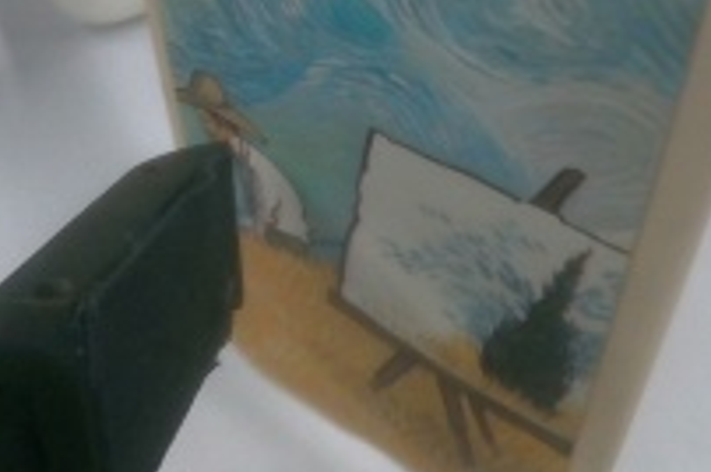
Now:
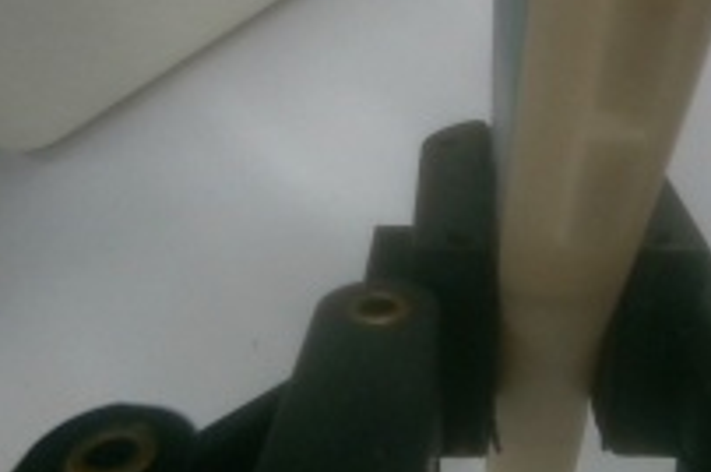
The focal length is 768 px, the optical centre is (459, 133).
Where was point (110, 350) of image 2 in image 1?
hidden
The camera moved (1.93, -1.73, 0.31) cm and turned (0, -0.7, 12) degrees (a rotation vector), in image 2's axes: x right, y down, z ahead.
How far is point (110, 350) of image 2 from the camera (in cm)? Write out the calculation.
Same point in image 1: hidden, so can't triangulate
Depth by eye ~ 21.7 cm
